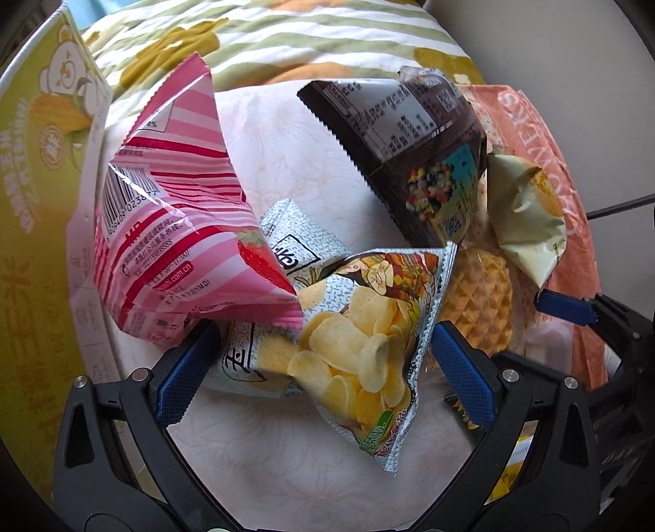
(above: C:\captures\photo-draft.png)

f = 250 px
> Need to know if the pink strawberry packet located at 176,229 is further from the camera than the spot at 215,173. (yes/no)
no
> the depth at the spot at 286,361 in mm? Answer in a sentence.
Its depth is about 85 mm.
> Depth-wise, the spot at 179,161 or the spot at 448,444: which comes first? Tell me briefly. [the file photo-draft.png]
The spot at 179,161.
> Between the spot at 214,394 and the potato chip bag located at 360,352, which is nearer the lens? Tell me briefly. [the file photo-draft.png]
the potato chip bag located at 360,352
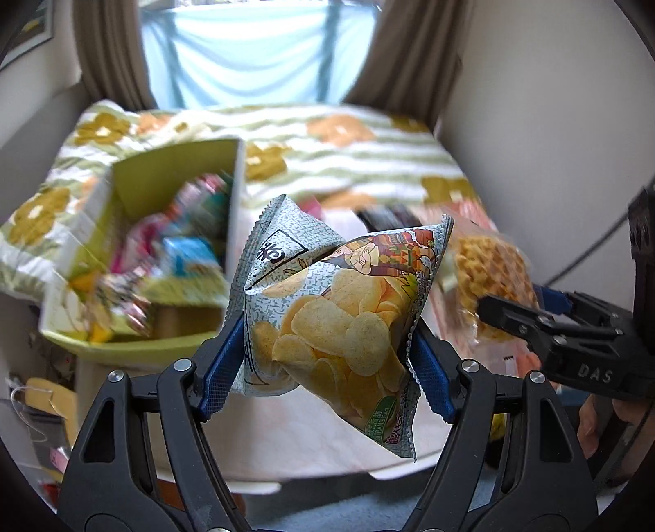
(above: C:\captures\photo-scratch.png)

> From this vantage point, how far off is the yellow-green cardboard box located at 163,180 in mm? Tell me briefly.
Looks like 370 mm.
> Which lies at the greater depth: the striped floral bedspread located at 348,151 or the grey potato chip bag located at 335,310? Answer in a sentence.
That's the striped floral bedspread.
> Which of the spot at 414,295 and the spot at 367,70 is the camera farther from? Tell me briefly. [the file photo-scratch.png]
Looks like the spot at 367,70.
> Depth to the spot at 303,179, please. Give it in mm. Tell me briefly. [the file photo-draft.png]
Roughly 168 mm from the viewpoint.
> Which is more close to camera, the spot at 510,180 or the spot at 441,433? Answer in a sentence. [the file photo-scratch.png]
That would be the spot at 441,433.
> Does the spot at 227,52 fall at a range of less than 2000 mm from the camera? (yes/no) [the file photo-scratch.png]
yes
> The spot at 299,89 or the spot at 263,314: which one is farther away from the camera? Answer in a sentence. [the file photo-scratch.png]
My answer is the spot at 299,89.
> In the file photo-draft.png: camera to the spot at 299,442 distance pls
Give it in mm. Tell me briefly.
135 mm.
